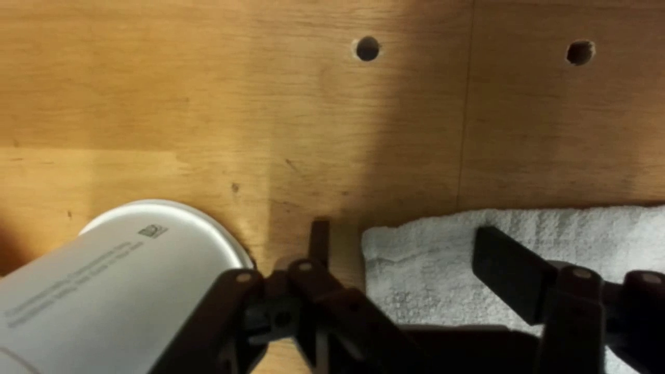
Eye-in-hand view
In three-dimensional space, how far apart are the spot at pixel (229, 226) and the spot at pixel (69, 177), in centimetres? Approx. 8.1 centimetres.
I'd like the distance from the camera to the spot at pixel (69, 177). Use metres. Approx. 0.181 metres.
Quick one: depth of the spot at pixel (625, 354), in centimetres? Approx. 11.4 centimetres.
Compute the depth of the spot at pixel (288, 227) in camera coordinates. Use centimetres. Approx. 17.4 centimetres.
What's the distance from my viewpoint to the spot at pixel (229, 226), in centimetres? Approx. 17.7 centimetres.
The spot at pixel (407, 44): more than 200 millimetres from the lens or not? No.
